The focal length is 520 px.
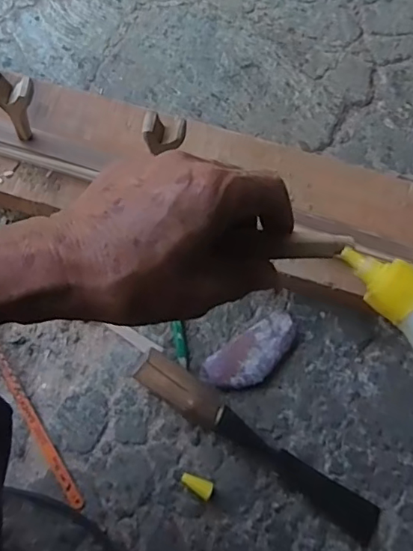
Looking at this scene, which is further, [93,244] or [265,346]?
[265,346]

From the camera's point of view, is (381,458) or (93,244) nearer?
(93,244)

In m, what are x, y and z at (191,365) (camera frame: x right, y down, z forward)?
(-0.024, 0.093, 0.615)

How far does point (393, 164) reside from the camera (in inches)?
28.05

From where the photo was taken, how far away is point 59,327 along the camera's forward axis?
1.968 ft

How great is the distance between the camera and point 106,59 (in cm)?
66.0

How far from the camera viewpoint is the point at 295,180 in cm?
60.6

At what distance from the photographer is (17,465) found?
1.857 feet

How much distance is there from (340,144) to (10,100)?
1.446 ft

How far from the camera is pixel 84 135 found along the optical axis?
22.42 inches

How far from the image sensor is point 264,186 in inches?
10.32

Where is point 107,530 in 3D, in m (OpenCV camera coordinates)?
(-0.109, 0.251, 0.572)

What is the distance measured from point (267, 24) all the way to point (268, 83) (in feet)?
0.321

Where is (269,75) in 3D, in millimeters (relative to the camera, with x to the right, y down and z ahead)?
(83, -282, 699)

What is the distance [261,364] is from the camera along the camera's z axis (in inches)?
24.19

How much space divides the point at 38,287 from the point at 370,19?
0.718m

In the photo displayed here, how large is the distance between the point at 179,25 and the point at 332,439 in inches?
21.85

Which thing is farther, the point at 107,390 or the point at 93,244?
the point at 107,390

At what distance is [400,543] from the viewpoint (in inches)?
24.63

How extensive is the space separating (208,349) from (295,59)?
1.353ft

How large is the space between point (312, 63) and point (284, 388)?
43.2 centimetres
